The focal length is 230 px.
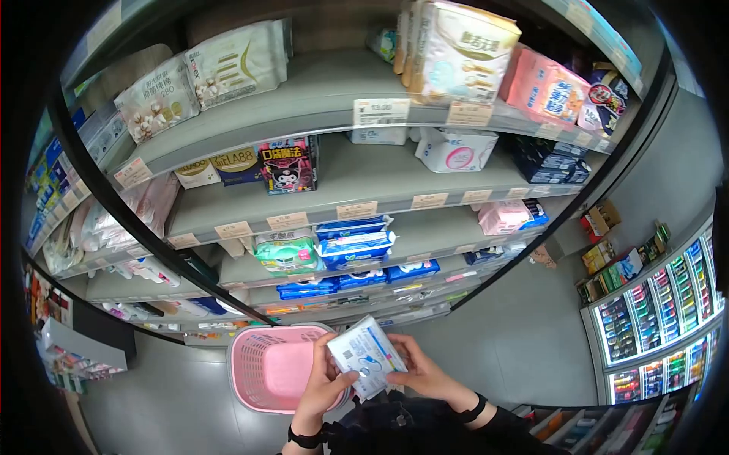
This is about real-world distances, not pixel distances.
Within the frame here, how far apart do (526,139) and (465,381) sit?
5.563 feet

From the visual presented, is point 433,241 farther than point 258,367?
No

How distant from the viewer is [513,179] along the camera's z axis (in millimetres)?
381

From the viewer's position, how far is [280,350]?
806mm

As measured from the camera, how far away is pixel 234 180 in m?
0.318

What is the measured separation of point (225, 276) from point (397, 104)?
0.488m

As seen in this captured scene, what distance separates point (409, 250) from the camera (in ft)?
1.641

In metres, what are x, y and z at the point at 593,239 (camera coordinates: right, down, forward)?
(2.241, 0.019, 1.626)

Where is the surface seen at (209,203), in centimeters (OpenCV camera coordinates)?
(-27.8, -5.8, 31.2)

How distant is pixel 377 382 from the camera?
29.8 cm

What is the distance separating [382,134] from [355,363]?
374 mm

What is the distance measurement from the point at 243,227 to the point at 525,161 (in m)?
0.508

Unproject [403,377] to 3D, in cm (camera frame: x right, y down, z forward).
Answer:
(3.8, 20.1, 29.2)

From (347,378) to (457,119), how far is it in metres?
0.363

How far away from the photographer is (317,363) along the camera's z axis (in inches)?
12.74

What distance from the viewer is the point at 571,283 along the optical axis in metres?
1.497

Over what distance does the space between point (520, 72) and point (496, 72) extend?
9.3 centimetres

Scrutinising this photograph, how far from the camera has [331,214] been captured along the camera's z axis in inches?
12.72

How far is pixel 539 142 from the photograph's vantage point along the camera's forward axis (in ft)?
1.086
